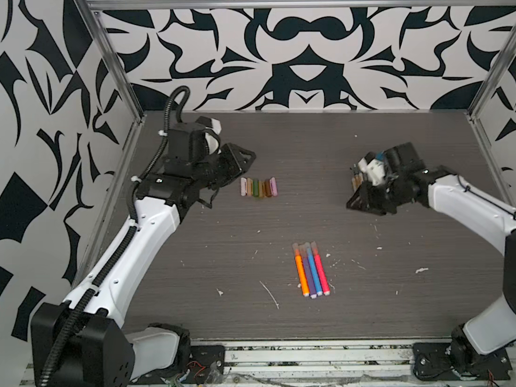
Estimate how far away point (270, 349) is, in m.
0.783
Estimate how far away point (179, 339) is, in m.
0.651
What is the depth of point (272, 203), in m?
1.011
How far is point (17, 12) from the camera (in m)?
0.736
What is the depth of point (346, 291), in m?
0.853
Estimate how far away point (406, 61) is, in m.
1.135
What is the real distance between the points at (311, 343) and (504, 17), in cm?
100.4
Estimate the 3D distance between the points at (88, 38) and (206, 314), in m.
0.817
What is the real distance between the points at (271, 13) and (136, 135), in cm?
62.3
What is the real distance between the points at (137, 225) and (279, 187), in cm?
56.6
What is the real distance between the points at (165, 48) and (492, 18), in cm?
96.6
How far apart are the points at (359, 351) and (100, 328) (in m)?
0.582
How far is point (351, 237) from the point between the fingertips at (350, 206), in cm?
10.6
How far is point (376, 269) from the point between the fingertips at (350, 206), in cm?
17.1
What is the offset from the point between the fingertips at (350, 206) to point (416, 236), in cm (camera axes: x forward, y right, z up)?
5.0, 18.3, -8.9
